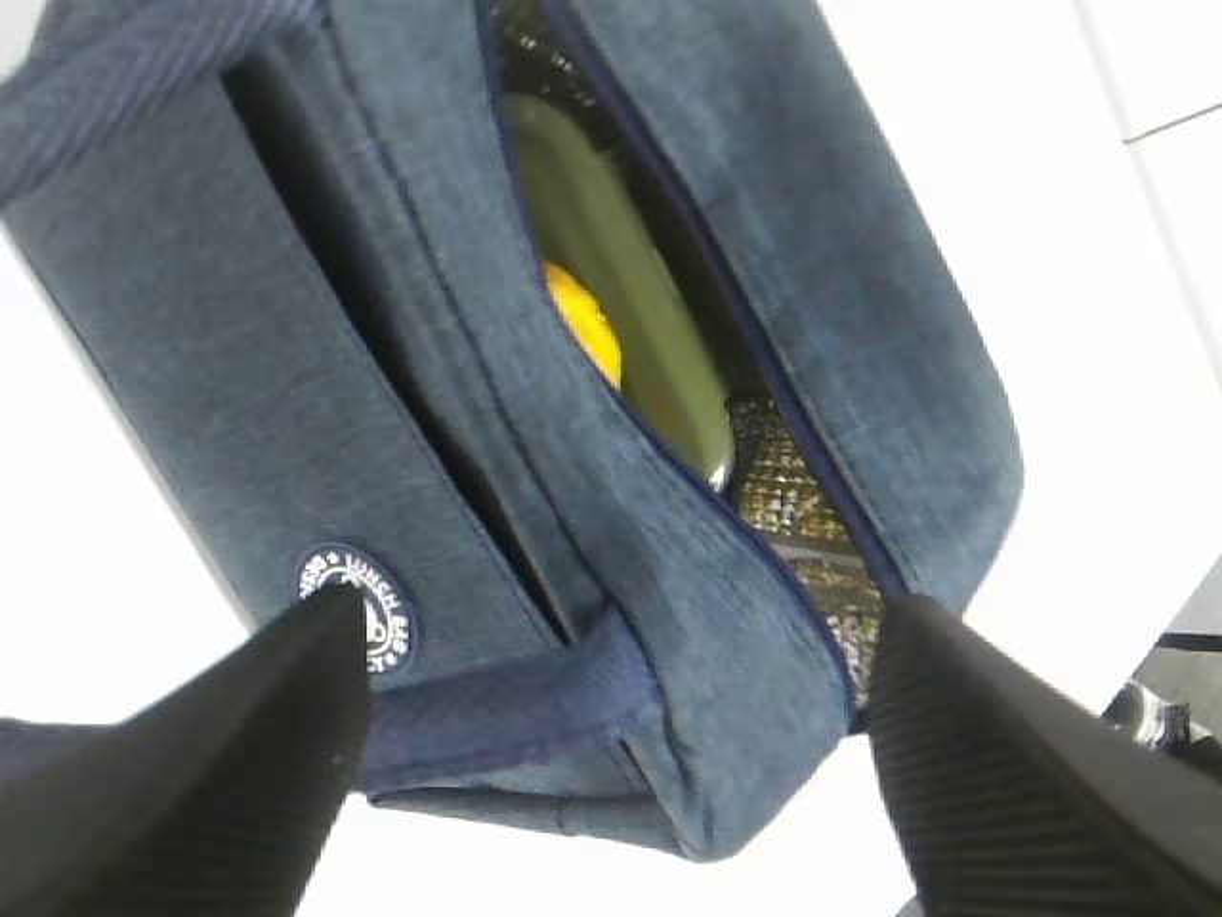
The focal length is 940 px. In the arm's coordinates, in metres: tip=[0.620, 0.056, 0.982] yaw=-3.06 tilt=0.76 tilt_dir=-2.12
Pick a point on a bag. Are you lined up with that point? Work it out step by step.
Bag: pixel (625, 587)
Where the gripper would land if it went straight down: (530, 667)
Error right in the image ≈ 0.022 m
Error up in the image ≈ 0.013 m
Image right, in the arm's axes = (cos(yaw), sin(yaw)) = (cos(-3.06), sin(-3.06)) = (-0.997, -0.082)
Image up, in the arm's axes = (-sin(yaw), cos(yaw)) = (0.082, -0.997)
Move = error right × image right + error up × image up = 0.022 × (-0.997, -0.082) + 0.013 × (0.082, -0.997) = (-0.021, -0.015) m
New position = tip + move = (0.620, 0.056) + (-0.021, -0.015) = (0.599, 0.041) m
Length of the move = √((-0.021)² + (-0.015)²) = 0.026 m
Lined up (within 0.02 m)? 0.026 ≥ 0.02, so no
